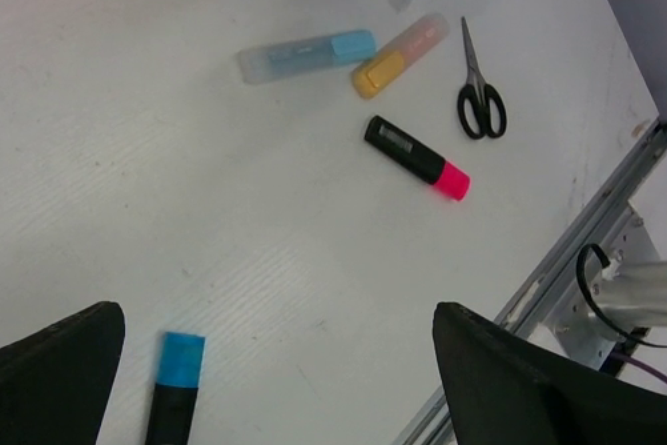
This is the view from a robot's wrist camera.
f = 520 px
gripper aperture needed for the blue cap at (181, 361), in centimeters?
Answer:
2.6 cm
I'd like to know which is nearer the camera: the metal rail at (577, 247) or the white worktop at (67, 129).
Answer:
the white worktop
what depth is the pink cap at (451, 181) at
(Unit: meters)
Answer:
0.440 m
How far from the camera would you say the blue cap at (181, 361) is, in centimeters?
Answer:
32.2 cm
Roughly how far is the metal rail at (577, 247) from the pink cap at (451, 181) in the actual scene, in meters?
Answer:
0.195 m
